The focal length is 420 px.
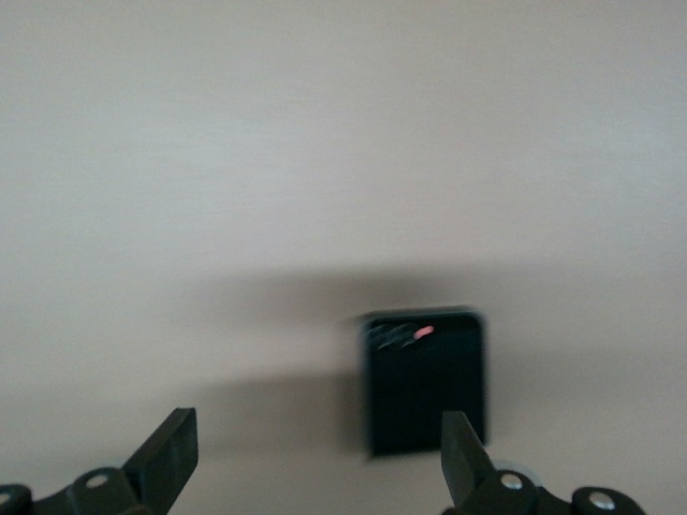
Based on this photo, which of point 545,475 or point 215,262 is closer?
point 215,262

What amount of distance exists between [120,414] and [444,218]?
0.22 meters

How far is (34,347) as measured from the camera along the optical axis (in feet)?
0.75

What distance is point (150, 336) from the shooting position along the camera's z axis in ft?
0.77

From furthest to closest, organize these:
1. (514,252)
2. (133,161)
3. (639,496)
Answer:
(639,496) → (514,252) → (133,161)

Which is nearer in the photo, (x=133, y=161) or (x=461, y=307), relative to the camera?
(x=133, y=161)

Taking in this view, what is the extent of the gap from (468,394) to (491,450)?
0.228 ft

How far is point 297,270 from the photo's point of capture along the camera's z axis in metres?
0.24

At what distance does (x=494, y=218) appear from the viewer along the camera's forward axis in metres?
0.24

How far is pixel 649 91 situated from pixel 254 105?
0.23 meters

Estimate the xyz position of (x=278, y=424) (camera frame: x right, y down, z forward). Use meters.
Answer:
(-0.040, 0.096, 0.246)

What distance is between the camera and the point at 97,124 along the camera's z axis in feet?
0.72

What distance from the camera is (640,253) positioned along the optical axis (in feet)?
0.83

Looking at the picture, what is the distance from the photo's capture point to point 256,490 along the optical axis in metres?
0.25

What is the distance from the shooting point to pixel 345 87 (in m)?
0.23

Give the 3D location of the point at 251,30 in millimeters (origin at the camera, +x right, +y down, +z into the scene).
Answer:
(-51, -124, 221)

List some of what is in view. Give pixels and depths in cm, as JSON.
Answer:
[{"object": "folded phone", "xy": [424, 381], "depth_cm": 21.3}]
